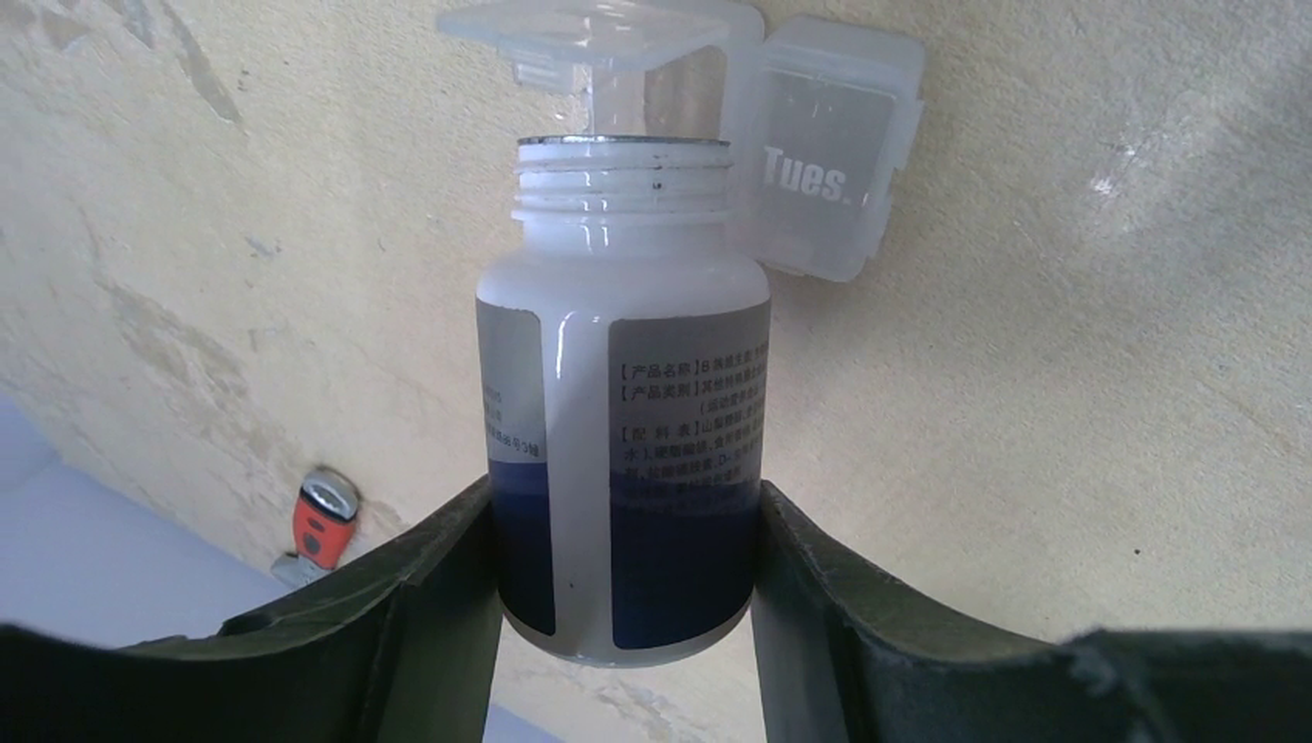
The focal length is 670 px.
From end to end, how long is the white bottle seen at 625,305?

around 0.084m

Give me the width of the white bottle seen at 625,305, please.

around 0.045m

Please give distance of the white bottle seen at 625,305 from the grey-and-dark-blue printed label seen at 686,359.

around 0.012m

